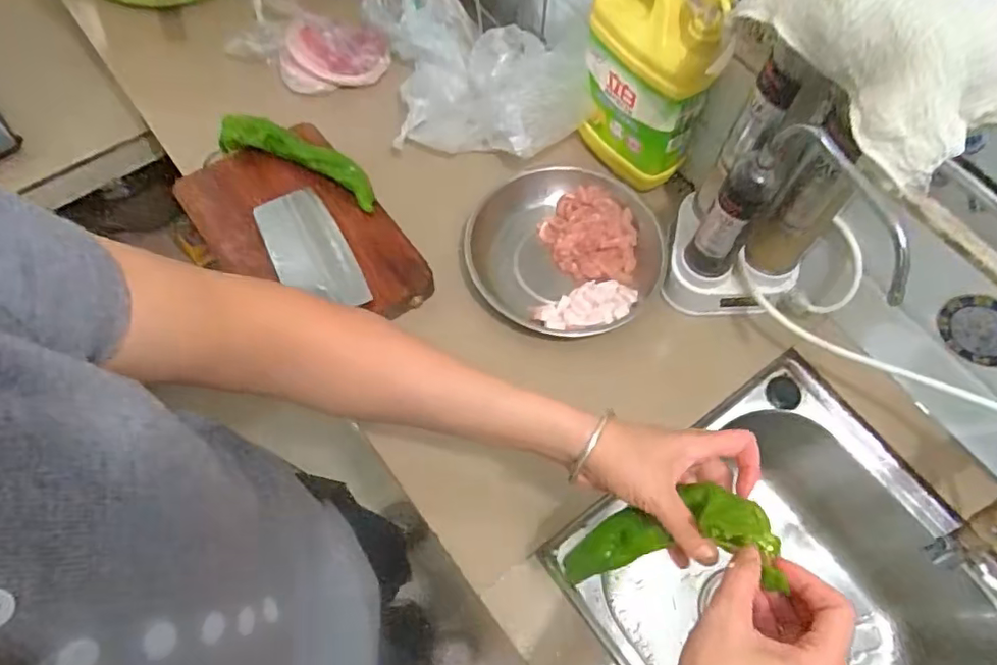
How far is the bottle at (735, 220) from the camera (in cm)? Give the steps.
Edge pixels: (765, 146), (698, 275)
Real size ≈ 14.3 cm
Apparent size = √((765 − 698)² + (275 − 146)²) = 145 px
Focal length ≈ 580 px
Distance from the camera = focal length × real size / apparent size = 580 × 14.3 / 145 = 57.2 cm
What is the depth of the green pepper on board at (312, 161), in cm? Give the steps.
Edge pixels: (220, 125), (372, 189)
Real size ≈ 19.1 cm
Apparent size = √((372 − 220)² + (189 − 125)²) = 165 px
Distance from the camera = focal length × real size / apparent size = 580 × 19.1 / 165 = 67.1 cm
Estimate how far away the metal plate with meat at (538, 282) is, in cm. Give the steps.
Edge pixels: (462, 253), (664, 253)
Real size ≈ 24.1 cm
Apparent size = 664 − 462 = 202 px
Distance from the camera = focal length × real size / apparent size = 580 × 24.1 / 202 = 69.2 cm
